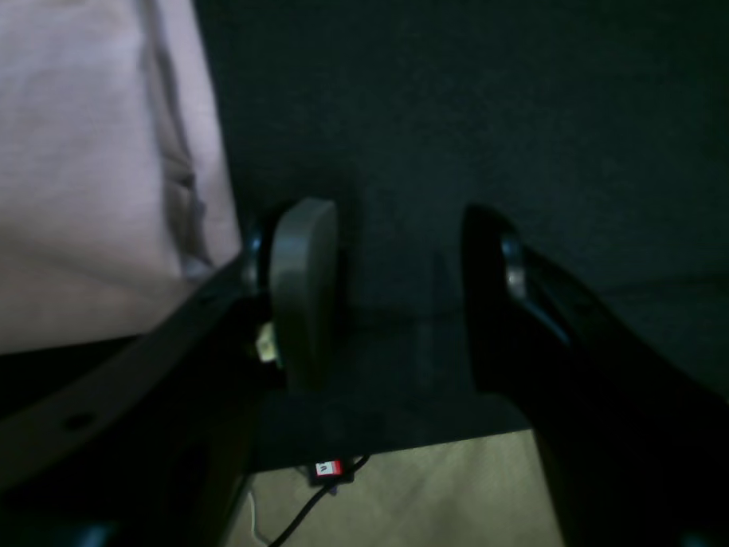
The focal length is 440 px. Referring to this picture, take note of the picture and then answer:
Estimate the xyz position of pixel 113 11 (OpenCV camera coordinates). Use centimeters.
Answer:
(-8.4, -8.7, 15.0)

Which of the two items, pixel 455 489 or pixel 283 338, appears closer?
pixel 283 338

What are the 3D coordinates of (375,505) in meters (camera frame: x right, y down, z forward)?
(0.028, 0.548, 1.033)

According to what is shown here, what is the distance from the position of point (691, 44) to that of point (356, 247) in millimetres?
151

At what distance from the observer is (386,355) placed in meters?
0.173

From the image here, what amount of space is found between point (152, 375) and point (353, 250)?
0.108m

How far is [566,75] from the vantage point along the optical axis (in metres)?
0.159

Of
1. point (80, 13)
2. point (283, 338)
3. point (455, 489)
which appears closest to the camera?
point (283, 338)

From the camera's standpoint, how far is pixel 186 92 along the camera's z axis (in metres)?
0.154

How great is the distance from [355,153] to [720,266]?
15.7 centimetres

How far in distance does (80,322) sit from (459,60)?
16.9cm

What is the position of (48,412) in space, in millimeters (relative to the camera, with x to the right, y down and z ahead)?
(-41, 18, 59)

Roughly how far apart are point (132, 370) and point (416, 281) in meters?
0.117

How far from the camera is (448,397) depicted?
0.579ft

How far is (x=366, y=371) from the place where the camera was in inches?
6.85

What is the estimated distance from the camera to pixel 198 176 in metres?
0.160

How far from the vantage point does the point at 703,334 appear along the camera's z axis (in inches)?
6.91

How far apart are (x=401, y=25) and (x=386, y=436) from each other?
0.157 m

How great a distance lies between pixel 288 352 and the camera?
94 mm

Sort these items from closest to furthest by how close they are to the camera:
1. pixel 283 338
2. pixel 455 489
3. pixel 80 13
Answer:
pixel 283 338
pixel 80 13
pixel 455 489

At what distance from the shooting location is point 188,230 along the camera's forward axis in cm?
16.3

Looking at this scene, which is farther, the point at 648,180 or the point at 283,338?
the point at 648,180

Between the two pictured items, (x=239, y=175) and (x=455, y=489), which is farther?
(x=455, y=489)
